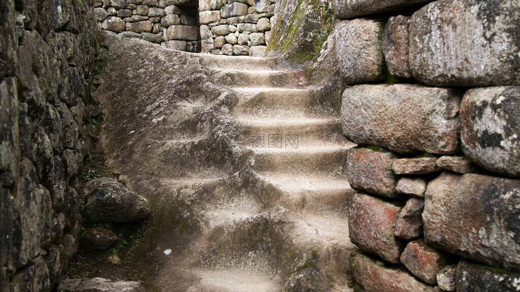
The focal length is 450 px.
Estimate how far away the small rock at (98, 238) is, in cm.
346.5
